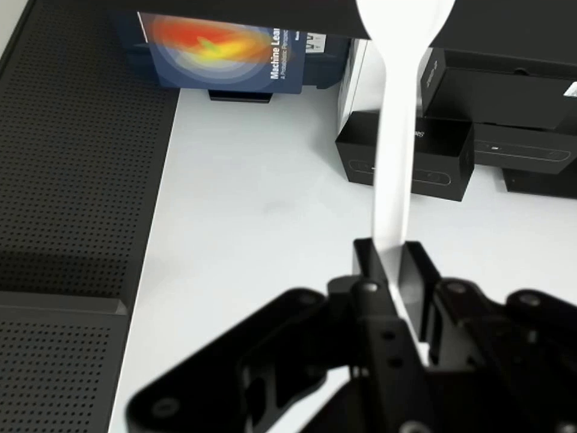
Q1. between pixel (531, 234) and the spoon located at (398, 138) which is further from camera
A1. Pixel (531, 234).

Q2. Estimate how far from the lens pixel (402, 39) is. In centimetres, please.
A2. 15.1cm.

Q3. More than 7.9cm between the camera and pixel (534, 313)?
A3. Yes.

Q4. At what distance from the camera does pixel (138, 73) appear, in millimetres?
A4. 797mm.

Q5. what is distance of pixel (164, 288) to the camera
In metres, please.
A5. 0.690m.

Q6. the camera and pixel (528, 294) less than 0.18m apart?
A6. Yes.

